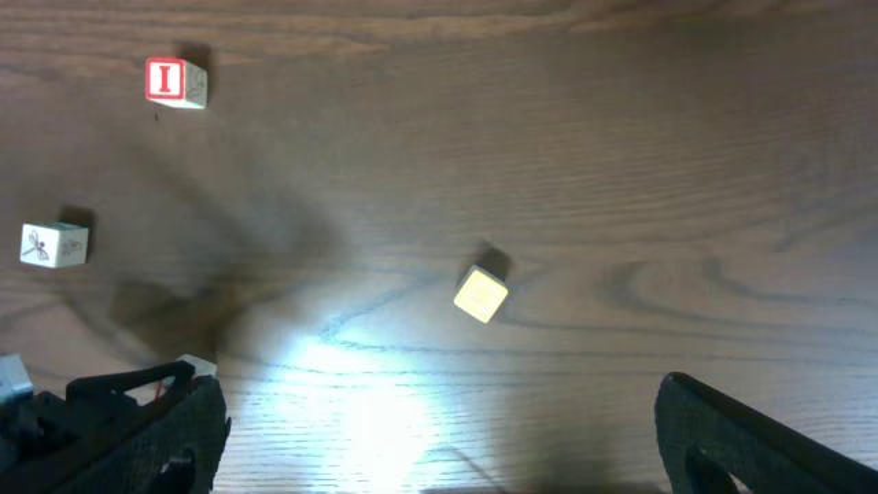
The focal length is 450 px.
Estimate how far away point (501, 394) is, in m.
0.366
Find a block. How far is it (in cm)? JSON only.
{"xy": [174, 77], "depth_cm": 32.4}
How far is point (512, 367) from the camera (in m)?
0.364
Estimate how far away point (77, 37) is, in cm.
35.6
